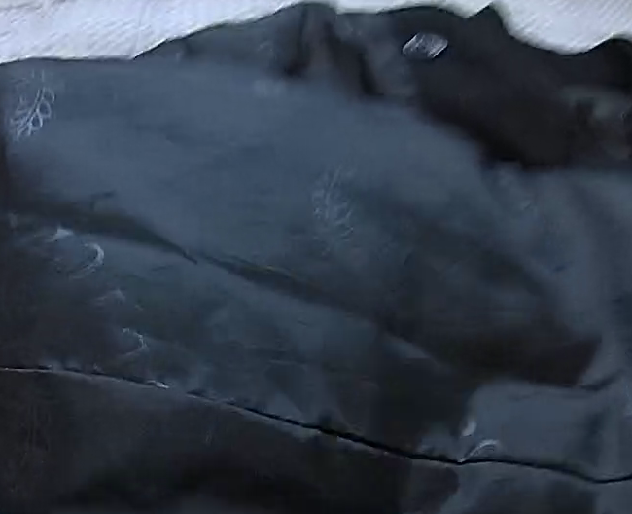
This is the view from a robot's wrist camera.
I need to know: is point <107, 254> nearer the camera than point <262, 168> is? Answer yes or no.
Yes.
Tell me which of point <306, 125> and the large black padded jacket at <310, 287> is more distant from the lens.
Point <306, 125>.
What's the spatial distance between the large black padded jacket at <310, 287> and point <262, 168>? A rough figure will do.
Approximately 0.03 metres.
